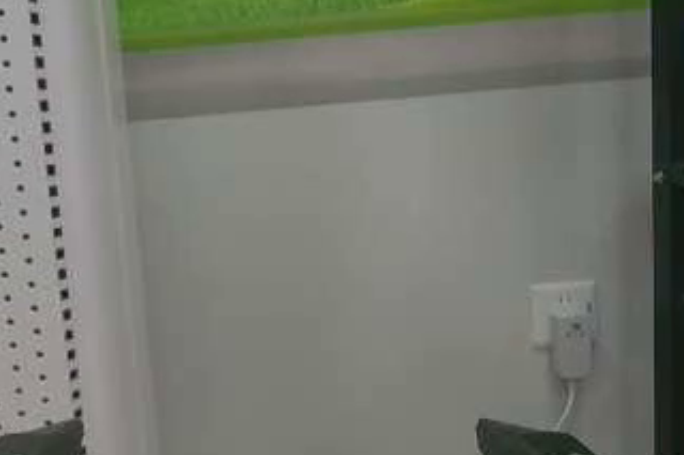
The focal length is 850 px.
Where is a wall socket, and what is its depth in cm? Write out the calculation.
Pixel: (565, 295)
Endpoints: (531, 314), (595, 314)
Apparent size = 595 - 531 = 64 px
Real size ~ 8.2 cm
Depth = focal length * real size / apparent size = 850 * 8.2 / 64 = 108.9 cm
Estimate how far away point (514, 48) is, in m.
1.06
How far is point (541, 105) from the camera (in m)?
1.07
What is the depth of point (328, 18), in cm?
105.0
